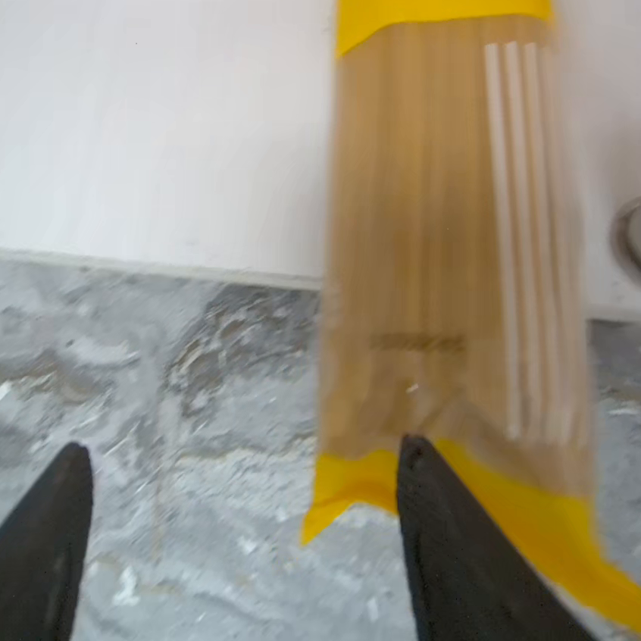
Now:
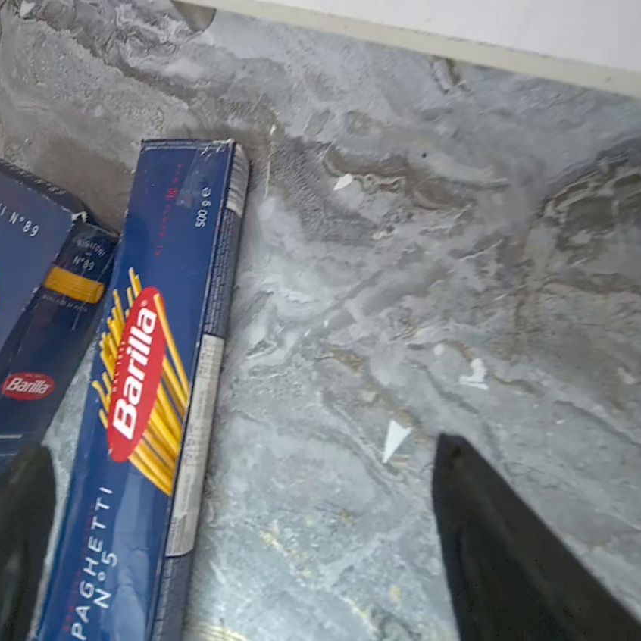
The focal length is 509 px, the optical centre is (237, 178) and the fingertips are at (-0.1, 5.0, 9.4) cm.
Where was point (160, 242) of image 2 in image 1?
out of view
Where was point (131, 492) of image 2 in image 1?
out of view
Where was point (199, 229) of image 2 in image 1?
out of view
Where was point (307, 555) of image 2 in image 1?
out of view
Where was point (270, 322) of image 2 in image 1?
out of view
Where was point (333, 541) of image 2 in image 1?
out of view
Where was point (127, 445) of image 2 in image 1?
out of view
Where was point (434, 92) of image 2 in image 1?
[74, 271]
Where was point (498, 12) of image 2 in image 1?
[47, 220]
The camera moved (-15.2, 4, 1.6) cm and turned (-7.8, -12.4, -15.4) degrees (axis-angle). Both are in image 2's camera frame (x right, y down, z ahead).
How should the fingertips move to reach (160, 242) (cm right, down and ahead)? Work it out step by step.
In image 1: out of view, so can't triangulate
Depth by eye ≈ 29.6 cm
Right of the camera ≈ -4.5 cm
Down from the camera ≈ 3.5 cm
Offset = (right, down, depth) - fingertips = (-4.5, 3.5, 29.6) - (-0.1, 5.0, 9.4) = (-4.4, -1.5, 20.2) cm
Between the fingers? no
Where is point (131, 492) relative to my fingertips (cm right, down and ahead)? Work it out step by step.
In image 1: out of view, so can't triangulate
Depth by eye ≈ 25.0 cm
Right of the camera ≈ -5.2 cm
Down from the camera ≈ 14.5 cm
Offset = (right, down, depth) - fingertips = (-5.2, 14.5, 25.0) - (-0.1, 5.0, 9.4) = (-5.1, 9.5, 15.6) cm
Between the fingers? no
